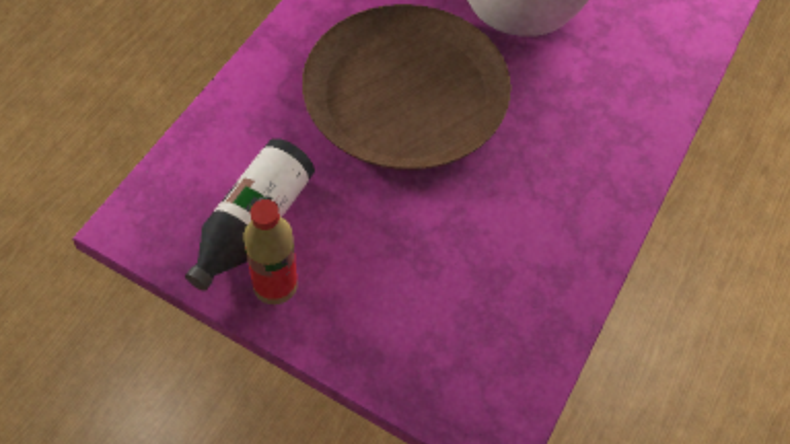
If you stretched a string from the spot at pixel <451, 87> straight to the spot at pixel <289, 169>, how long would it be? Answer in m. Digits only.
0.28
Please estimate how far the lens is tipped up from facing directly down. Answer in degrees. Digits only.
30
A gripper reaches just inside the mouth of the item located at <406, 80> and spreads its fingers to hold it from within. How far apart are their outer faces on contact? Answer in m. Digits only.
0.28
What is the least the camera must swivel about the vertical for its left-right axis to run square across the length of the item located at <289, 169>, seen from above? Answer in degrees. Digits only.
26
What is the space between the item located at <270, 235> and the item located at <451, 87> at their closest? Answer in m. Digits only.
0.16
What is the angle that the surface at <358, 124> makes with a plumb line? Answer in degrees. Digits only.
90
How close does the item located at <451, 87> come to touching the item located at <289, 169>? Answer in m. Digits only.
0.05
